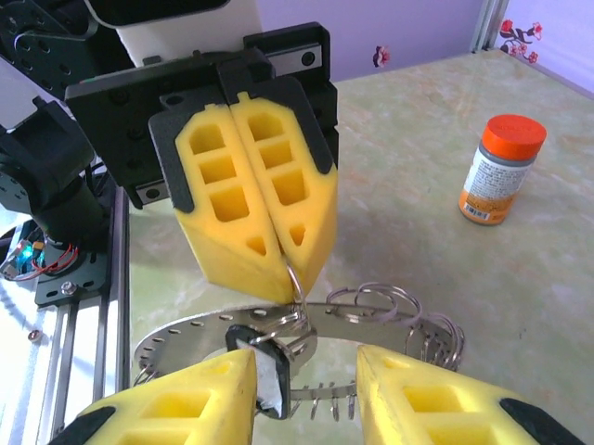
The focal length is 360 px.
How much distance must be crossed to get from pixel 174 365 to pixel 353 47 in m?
0.71

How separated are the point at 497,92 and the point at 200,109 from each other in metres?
0.62

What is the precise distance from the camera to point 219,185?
0.11 m

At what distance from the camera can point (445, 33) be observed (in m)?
0.74

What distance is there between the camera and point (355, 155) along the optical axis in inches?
19.55

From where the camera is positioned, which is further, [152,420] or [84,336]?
[84,336]

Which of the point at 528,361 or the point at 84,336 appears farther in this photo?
the point at 84,336

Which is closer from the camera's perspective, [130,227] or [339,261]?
[339,261]

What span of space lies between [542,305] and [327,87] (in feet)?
0.99

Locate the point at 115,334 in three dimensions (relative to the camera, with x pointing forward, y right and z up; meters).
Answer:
(0.336, -0.172, -0.104)

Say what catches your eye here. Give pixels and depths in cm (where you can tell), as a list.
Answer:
- keyring (298,288)
- dark-tagged key (265,363): 11.1 cm

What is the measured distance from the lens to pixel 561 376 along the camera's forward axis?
0.941ft

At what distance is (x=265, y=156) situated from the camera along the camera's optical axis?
115mm

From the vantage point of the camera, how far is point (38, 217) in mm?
361

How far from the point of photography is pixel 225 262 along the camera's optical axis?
0.346ft

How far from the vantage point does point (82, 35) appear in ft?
0.63

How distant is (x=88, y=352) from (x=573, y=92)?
0.76m

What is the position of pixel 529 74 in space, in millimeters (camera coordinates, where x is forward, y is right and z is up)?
(628, 404, 261)
